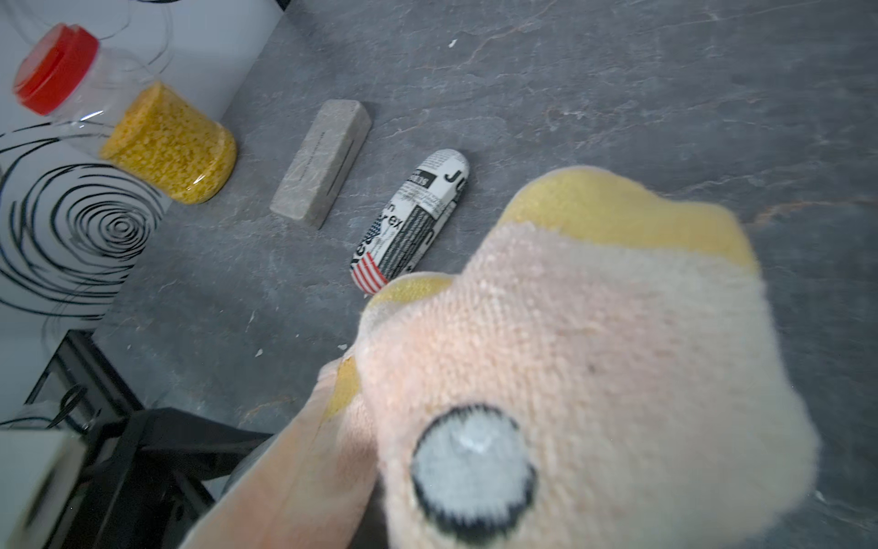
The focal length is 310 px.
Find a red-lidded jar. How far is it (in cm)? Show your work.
Location: (123, 117)
Edge pixels: (96, 157), (158, 79)
Apparent size = √((158 - 96)² + (157 - 79)²) = 100 px
Actual size ≈ 12.6 cm
Depth = focal length · actual size / apparent size = 310 · 12.6 / 100 = 39.1 cm
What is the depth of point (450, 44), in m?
0.403
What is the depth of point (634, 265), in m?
0.062
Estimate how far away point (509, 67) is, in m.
0.353
